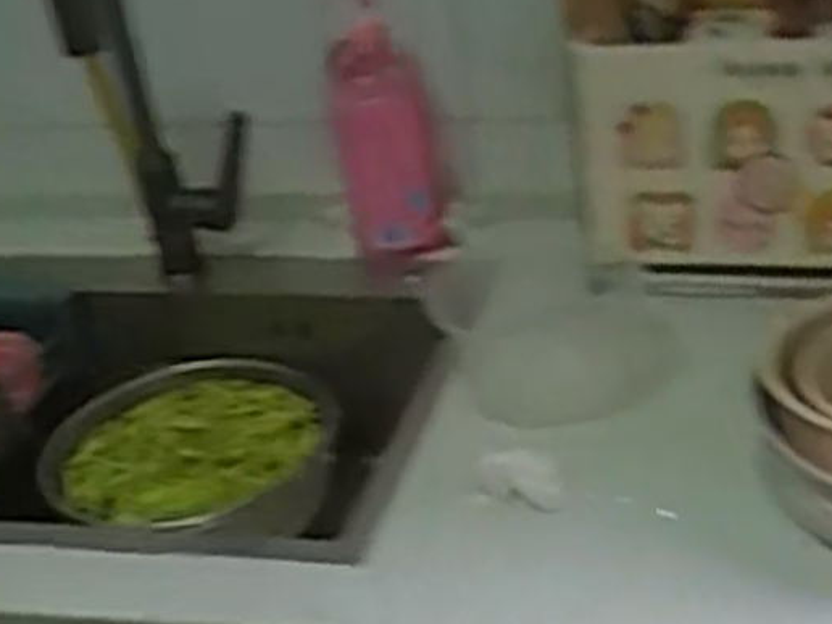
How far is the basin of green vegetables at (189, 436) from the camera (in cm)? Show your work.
Opposite edges: (44, 445), (333, 460)
Physical size ≈ 26.4 cm
Apparent size = √((333 − 44)² + (460 − 445)²) = 289 px
Focal length ≈ 1290 px
Distance from the camera = focal length × physical size ÷ apparent size = 1290 × 26.4 ÷ 289 = 117.8 cm
